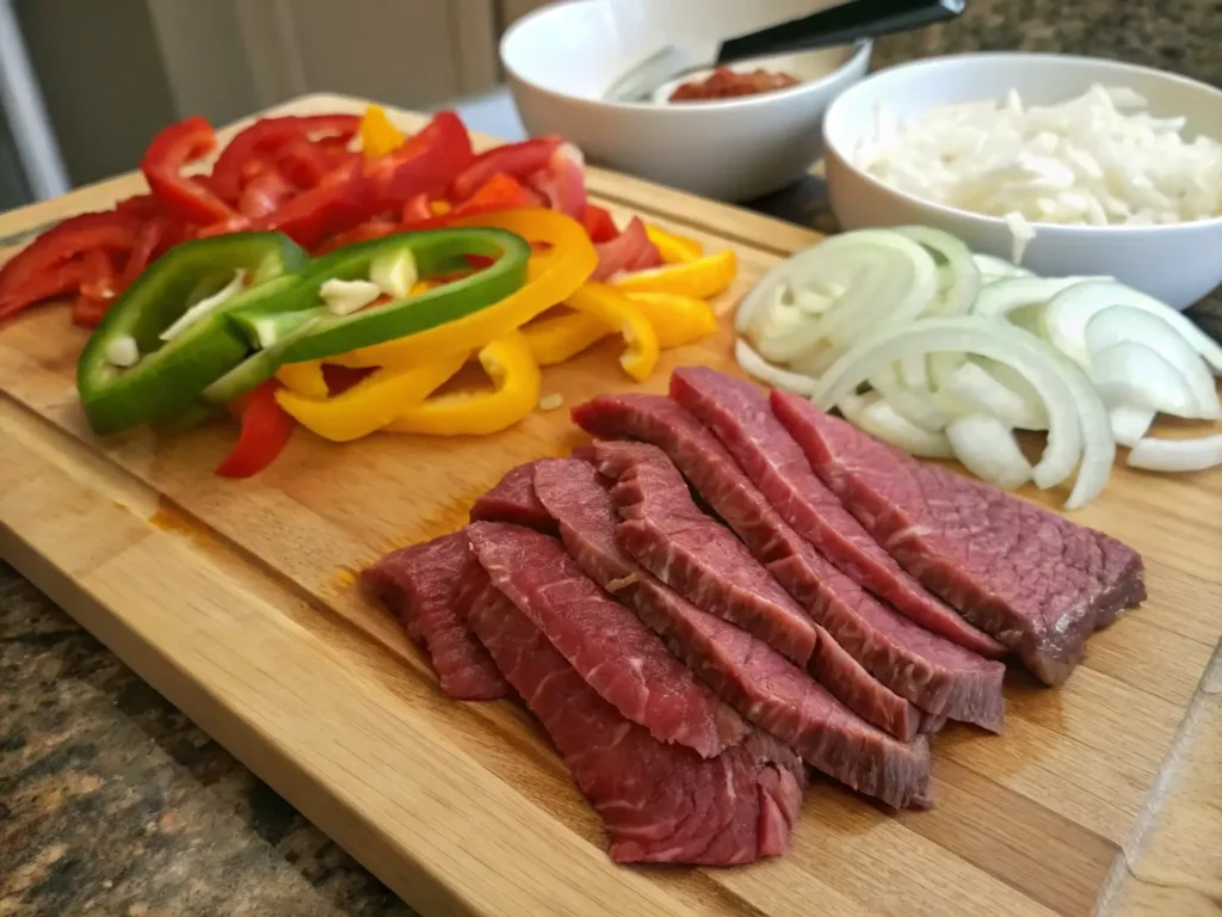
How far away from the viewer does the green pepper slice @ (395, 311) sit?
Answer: roughly 41.5 centimeters
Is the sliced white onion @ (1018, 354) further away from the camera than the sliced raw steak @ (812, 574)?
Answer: yes
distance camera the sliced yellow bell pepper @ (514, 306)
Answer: roughly 43.0 centimeters
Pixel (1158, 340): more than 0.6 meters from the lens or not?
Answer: no
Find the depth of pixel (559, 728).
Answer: roughly 34.0 centimeters
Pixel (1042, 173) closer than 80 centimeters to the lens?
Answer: yes
